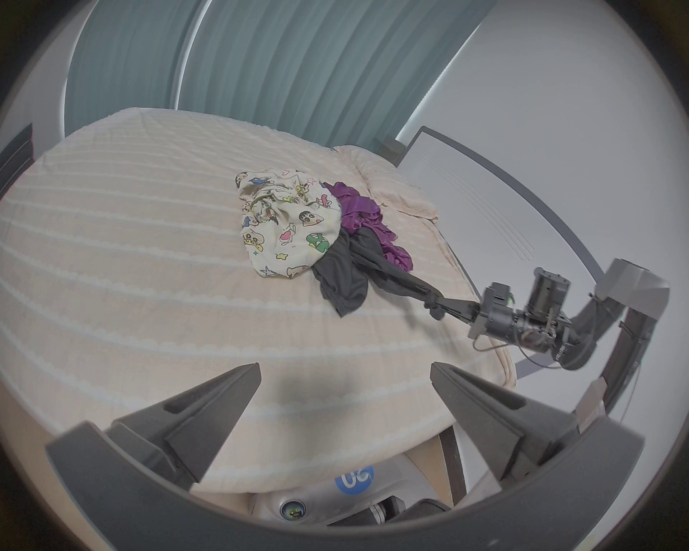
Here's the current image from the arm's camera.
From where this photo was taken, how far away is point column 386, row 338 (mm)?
about 354 millimeters
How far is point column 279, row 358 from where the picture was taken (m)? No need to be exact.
about 0.25 meters
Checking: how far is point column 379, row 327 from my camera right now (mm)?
about 364 millimeters
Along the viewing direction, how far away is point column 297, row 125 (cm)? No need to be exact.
about 118 centimeters
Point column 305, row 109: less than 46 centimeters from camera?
no
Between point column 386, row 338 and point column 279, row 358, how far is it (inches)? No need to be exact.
about 8 inches
